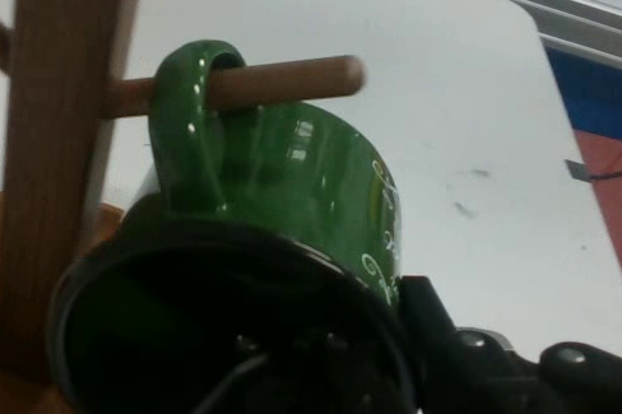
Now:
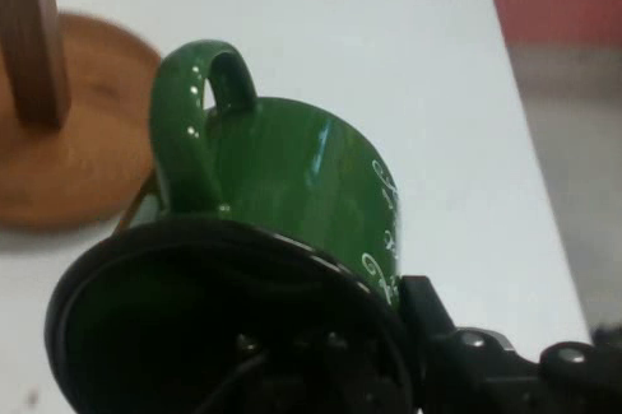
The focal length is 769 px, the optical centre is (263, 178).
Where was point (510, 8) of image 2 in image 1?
hidden
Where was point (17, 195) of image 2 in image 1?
out of view
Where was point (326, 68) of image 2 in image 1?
hidden
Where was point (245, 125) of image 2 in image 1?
moved
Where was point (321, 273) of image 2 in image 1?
moved
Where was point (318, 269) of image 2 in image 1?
moved
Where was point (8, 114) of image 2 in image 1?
out of view
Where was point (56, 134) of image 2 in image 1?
[45, 387]
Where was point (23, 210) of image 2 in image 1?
out of view
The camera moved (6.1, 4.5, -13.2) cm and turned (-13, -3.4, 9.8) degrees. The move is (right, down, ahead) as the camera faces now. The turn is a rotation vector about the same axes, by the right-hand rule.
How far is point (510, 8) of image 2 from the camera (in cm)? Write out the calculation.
Match in image 1: hidden, so can't triangulate
Depth by eye ≈ 127.5 cm
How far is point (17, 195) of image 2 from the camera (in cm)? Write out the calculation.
Match in image 1: out of view, so can't triangulate
Depth by eye ≈ 40.0 cm
